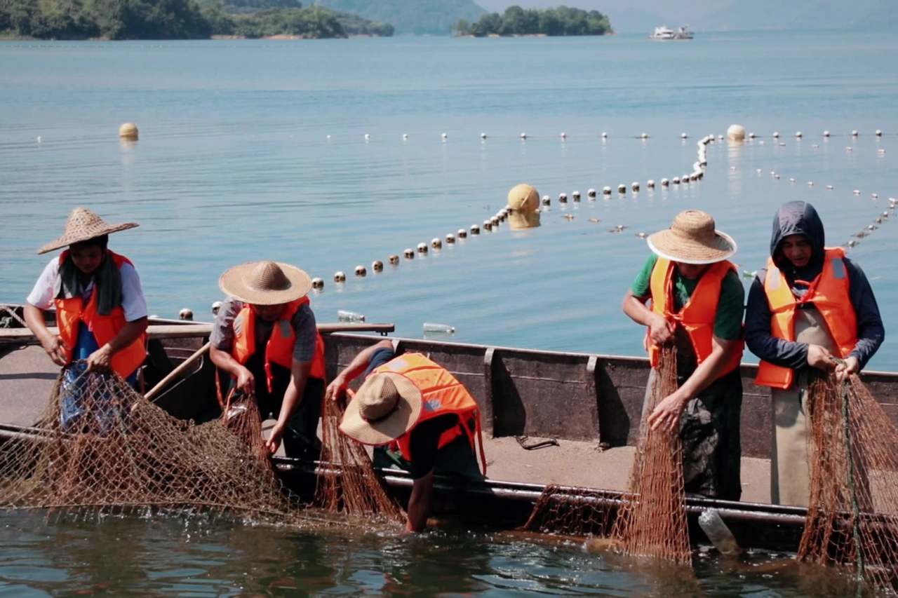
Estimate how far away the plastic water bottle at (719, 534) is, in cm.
664.8
